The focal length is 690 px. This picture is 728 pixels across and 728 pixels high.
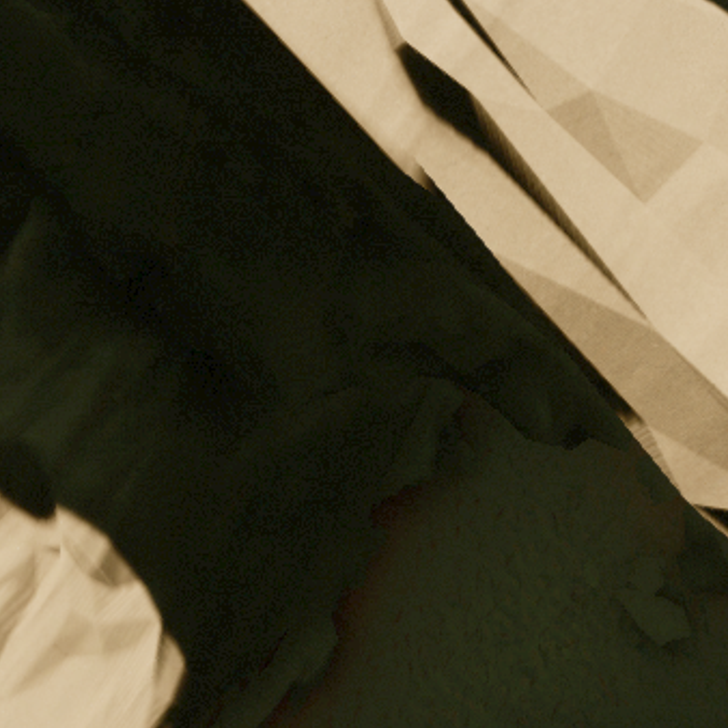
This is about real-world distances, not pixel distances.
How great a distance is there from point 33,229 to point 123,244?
60.1 inches

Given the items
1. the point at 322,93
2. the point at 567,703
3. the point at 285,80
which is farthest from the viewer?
the point at 567,703

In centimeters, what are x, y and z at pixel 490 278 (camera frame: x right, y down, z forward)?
(119, -87, 670)

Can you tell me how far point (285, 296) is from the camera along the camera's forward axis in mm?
9812

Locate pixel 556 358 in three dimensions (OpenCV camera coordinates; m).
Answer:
(2.96, -0.18, 11.11)

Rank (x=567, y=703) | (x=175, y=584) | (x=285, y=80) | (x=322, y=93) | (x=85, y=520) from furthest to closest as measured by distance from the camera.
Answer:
(x=567, y=703) → (x=175, y=584) → (x=85, y=520) → (x=285, y=80) → (x=322, y=93)

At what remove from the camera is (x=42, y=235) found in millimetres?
10165

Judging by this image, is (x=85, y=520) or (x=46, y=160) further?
(x=85, y=520)

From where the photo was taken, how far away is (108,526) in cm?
1057

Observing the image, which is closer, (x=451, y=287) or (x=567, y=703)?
(x=451, y=287)

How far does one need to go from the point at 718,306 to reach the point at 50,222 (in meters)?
9.26

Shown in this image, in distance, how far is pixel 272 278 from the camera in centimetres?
984

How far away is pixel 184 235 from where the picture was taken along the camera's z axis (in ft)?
32.4

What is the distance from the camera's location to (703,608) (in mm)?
20486

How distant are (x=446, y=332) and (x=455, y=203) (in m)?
4.93

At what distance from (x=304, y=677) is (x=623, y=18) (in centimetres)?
1482

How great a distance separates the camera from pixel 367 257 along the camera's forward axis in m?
9.66

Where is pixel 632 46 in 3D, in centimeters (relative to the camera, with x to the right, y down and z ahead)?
(184, -221, 462)

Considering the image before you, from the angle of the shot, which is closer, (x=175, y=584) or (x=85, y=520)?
(x=85, y=520)

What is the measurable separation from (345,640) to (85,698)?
293 inches

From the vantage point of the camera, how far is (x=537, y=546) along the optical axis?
19.9m

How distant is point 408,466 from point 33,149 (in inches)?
469

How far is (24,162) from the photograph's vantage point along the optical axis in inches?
402
